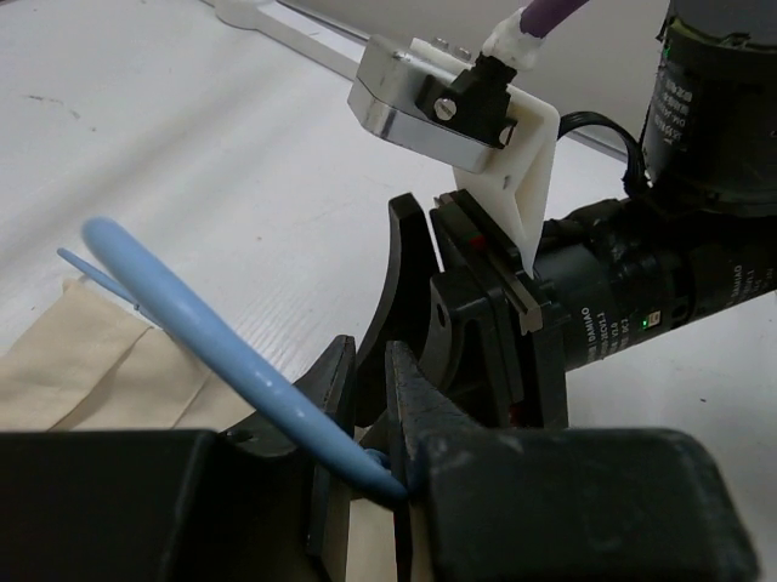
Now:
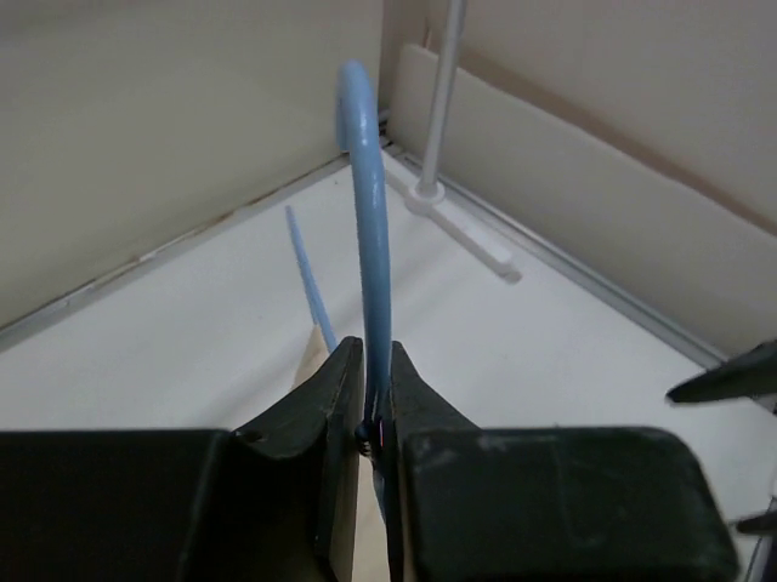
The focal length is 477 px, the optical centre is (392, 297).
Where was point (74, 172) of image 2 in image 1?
out of view
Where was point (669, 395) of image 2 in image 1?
moved
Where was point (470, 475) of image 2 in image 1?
on the gripper
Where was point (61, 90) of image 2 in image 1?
out of view
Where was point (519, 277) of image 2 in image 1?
hidden
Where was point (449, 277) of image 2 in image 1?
[303, 100]
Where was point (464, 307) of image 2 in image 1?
[333, 135]
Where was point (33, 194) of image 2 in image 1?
out of view
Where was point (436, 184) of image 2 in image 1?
out of view
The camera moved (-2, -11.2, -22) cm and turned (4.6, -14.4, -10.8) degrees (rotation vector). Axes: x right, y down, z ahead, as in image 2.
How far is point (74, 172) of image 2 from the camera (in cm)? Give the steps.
Match in image 1: out of view, so can't triangulate
Depth ≈ 49.5 cm
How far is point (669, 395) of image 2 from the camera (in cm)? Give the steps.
Match in image 1: it moved, so can't triangulate
Depth ≈ 18.8 cm
